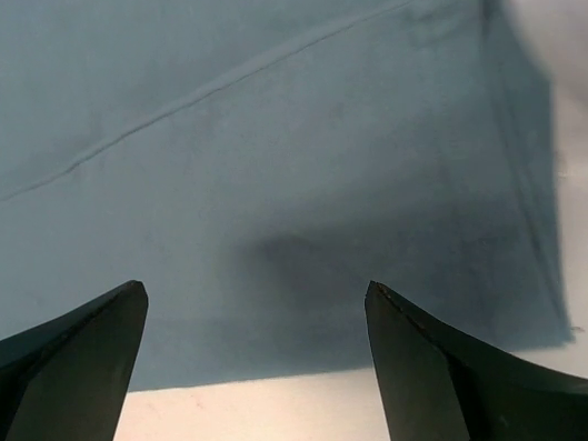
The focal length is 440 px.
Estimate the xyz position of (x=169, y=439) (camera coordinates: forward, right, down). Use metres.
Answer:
(0.264, -0.079, 0.139)

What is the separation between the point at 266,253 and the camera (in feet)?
0.699

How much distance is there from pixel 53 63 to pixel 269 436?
0.230 metres

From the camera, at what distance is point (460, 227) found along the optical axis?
0.188 metres

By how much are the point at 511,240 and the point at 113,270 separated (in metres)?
0.201

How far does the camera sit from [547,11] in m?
0.161

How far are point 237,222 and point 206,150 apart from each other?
0.123 ft

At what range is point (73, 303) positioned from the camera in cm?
25.4

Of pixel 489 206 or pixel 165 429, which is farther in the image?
pixel 165 429

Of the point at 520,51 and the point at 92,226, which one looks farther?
the point at 92,226

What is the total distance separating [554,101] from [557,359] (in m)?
0.109

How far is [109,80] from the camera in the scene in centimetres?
21.0

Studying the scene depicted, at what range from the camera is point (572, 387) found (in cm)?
6.4

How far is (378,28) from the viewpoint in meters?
0.176

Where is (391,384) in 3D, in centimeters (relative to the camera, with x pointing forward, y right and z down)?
(11.7, 2.7, 4.5)

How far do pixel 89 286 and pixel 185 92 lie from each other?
127mm

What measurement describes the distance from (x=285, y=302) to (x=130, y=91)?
0.419 feet

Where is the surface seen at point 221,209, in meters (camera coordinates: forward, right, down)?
(0.213, -0.036, -0.005)

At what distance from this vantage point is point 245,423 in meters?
0.245

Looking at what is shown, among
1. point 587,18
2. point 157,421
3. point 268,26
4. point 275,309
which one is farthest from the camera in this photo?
point 157,421

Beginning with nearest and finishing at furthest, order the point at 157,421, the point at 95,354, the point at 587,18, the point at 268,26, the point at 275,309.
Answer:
the point at 95,354
the point at 587,18
the point at 268,26
the point at 275,309
the point at 157,421

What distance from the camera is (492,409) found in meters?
0.065

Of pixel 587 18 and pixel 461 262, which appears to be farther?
pixel 461 262
